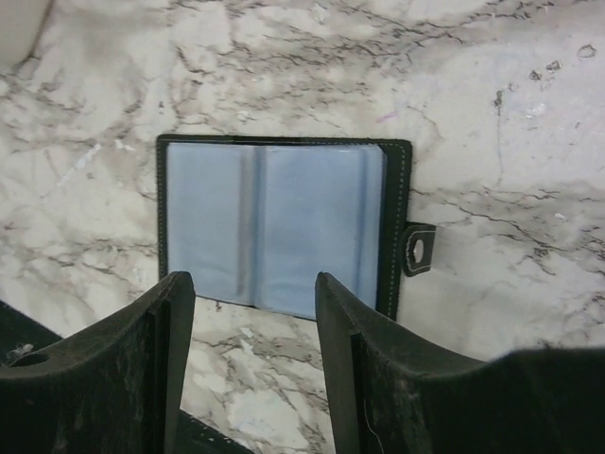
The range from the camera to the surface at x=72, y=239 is 31 cm.
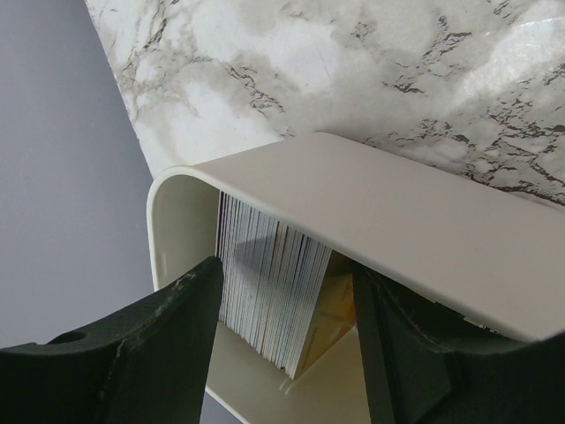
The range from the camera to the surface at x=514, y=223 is 12 cm.
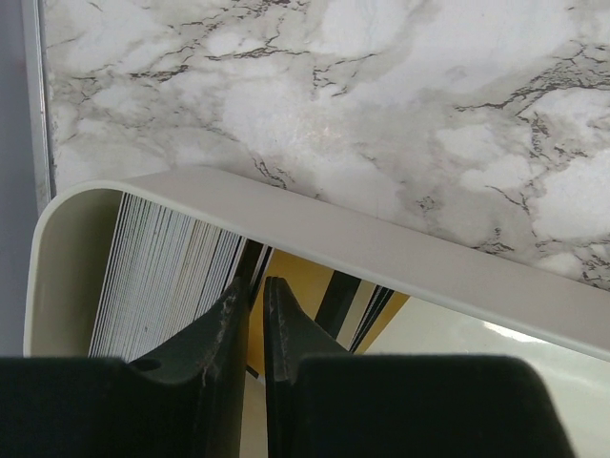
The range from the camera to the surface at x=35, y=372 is 3 cm.
